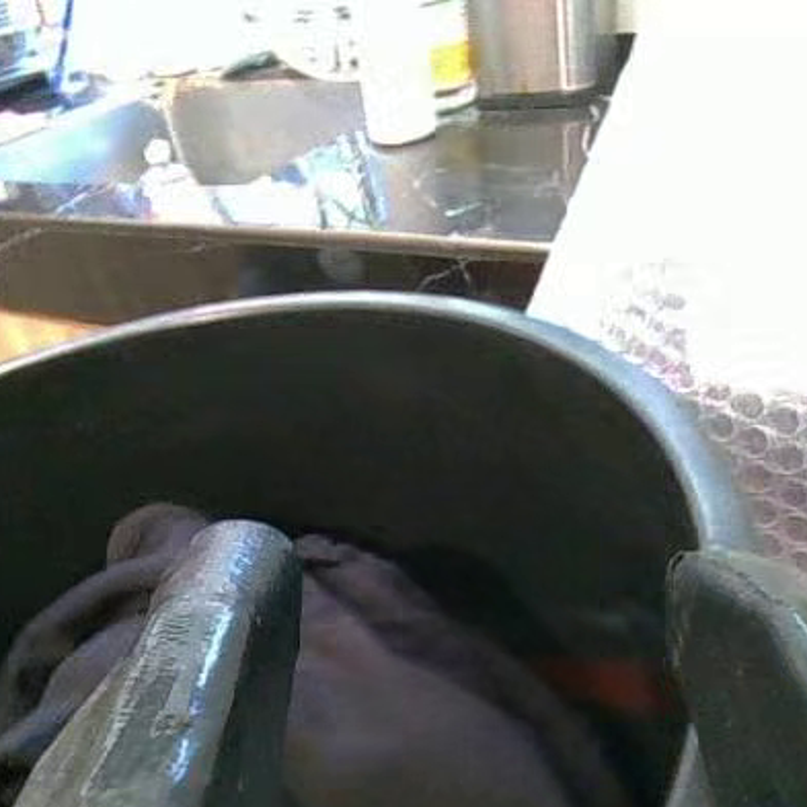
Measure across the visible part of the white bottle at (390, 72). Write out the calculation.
Real size ≈ 5.7 cm
Edges: (361, 76), (430, 68)
Size in the image = √((430 − 361)² + (76 − 68)²) = 69 px
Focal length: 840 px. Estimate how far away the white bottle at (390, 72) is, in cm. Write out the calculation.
Distance = focal length × real size ÷ size in the image = 840 × 5.7 ÷ 69 = 69.4 cm
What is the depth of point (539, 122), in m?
0.671
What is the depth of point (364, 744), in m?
0.178
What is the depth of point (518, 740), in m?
0.185
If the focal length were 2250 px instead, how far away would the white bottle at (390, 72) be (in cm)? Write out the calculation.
Distance = focal length × real size ÷ size in the image = 2250 × 5.7 ÷ 69 = 185.9 cm
